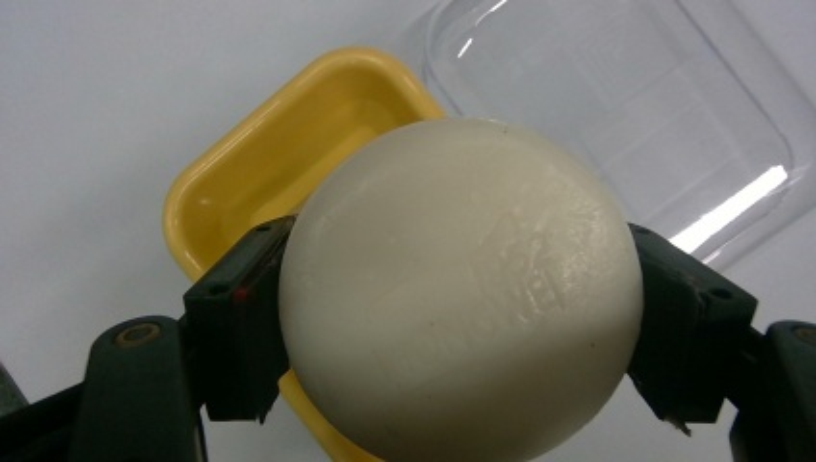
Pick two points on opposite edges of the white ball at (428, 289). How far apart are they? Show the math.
True size ≈ 6.3 cm
Opposite edges: (281, 289), (641, 289)
Size in pixels = 641 - 281 = 360 px
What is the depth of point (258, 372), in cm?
7.2
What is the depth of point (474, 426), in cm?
6.8
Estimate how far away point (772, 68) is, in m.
0.15
